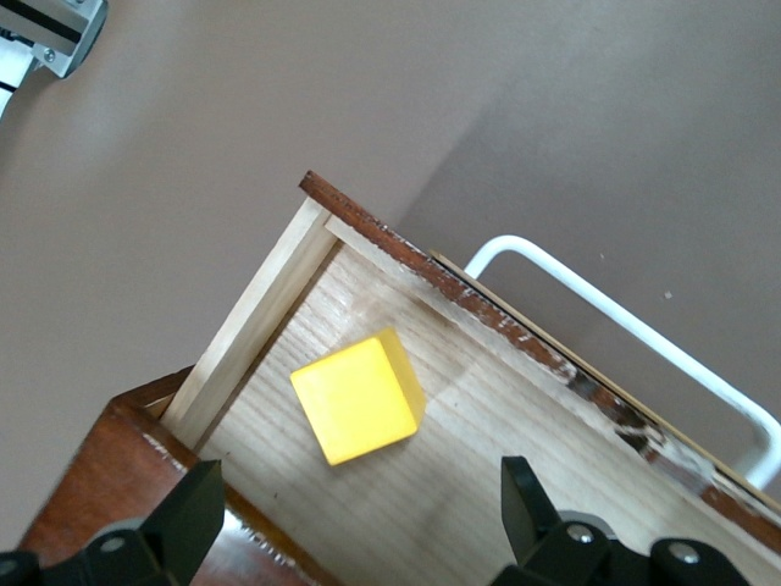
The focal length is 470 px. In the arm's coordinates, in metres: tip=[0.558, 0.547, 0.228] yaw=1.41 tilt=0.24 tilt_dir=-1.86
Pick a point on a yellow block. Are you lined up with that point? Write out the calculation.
Yellow block: at (361, 397)
Where the gripper would land: (395, 416)
Gap right in the picture ≈ -0.016 m
Gap up in the picture ≈ 0.009 m
Picture right, in the arm's axes = (cos(yaw), sin(yaw)) = (cos(1.41), sin(1.41)) = (0.160, 0.987)
Picture up, in the arm's axes = (-sin(yaw), cos(yaw)) = (-0.987, 0.160)
Move = gap right × picture right + gap up × picture up = -0.016 × (0.160, 0.987) + 0.009 × (-0.987, 0.160) = (-0.011, -0.014) m
New position = tip + move = (0.558, 0.547) + (-0.011, -0.014) = (0.547, 0.533) m
Length of the move = √((-0.011)² + (-0.014)²) = 0.018 m
Lined up (within 0.02 m)? 0.018 < 0.02, so yes
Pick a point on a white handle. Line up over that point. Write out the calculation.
White handle: at (758, 464)
Where the gripper would land: (395, 416)
Gap right in the picture ≈ 0.230 m
Gap up in the picture ≈ -0.082 m
Picture right, in the arm's axes = (cos(yaw), sin(yaw)) = (cos(1.41), sin(1.41)) = (0.160, 0.987)
Picture up, in the arm's axes = (-sin(yaw), cos(yaw)) = (-0.987, 0.160)
Move = gap right × picture right + gap up × picture up = 0.230 × (0.160, 0.987) + (-0.082) × (-0.987, 0.160) = (0.118, 0.214) m
New position = tip + move = (0.558, 0.547) + (0.118, 0.214) = (0.676, 0.761) m
Length of the move = √(0.118² + 0.214²) = 0.244 m
Lined up before the move (within 0.02 m)? 0.244 ≥ 0.02, so no
